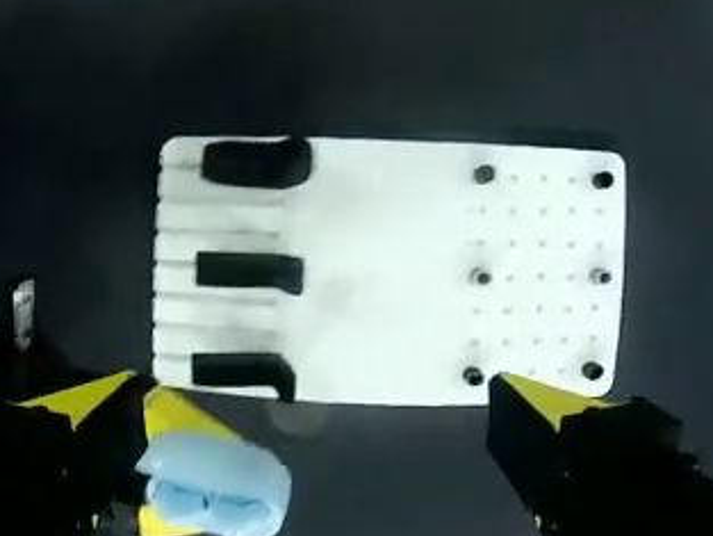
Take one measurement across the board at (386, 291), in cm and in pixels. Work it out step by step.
Actual size ≈ 15.9 cm
Edge pixels: (383, 405), (391, 140)
Size in the image = √((391 − 383)² + (405 − 140)²) = 265 px
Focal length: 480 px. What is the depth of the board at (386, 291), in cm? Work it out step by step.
Depth = focal length × actual size ÷ size in the image = 480 × 15.9 ÷ 265 = 28.8 cm
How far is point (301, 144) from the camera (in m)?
0.255
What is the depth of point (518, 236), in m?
0.275
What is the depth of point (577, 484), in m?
0.062
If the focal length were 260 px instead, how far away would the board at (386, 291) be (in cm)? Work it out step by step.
Depth = focal length × actual size ÷ size in the image = 260 × 15.9 ÷ 265 = 15.6 cm
